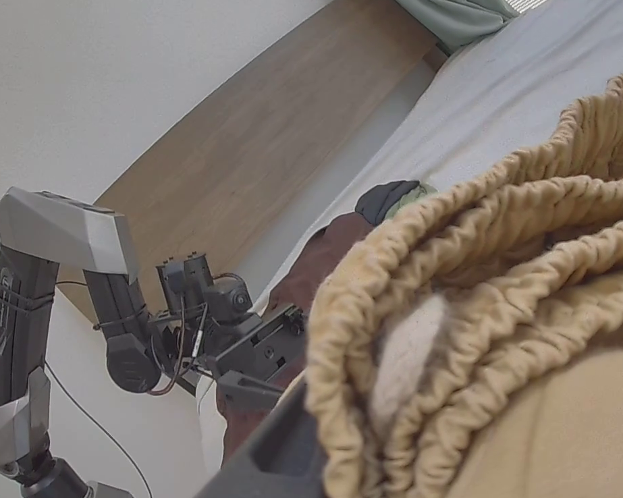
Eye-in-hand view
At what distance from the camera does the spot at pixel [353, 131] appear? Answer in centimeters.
About 108.2cm
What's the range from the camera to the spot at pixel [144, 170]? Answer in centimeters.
About 93.1cm
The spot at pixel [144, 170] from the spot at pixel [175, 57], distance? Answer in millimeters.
About 368mm
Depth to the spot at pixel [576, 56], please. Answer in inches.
About 16.2in
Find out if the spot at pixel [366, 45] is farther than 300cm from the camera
No
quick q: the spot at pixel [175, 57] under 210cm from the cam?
Yes
